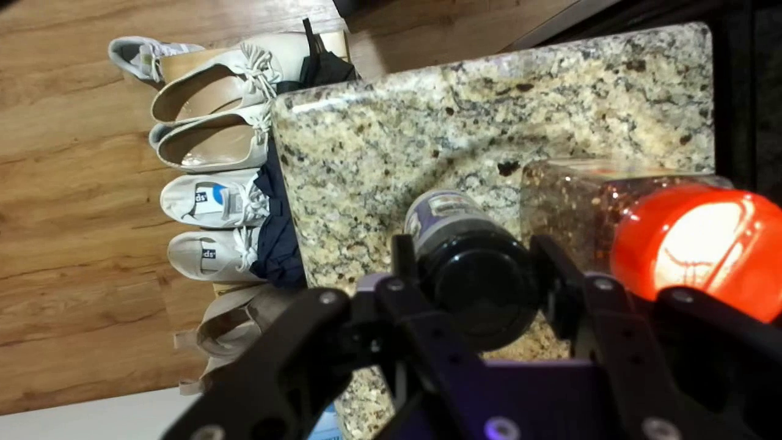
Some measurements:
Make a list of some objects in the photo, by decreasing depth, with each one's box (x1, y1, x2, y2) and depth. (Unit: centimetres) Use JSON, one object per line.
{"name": "white sneaker", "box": [108, 36, 204, 82], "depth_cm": 100.8}
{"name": "white sneaker", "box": [167, 227, 260, 282], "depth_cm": 68.7}
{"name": "white sneaker", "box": [156, 103, 271, 173], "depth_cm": 64.3}
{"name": "white sneaker", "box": [160, 169, 269, 229], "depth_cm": 62.9}
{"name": "dark blue cloth", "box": [250, 136, 307, 288], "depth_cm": 61.8}
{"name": "white sneaker", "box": [151, 33, 309, 124], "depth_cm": 60.3}

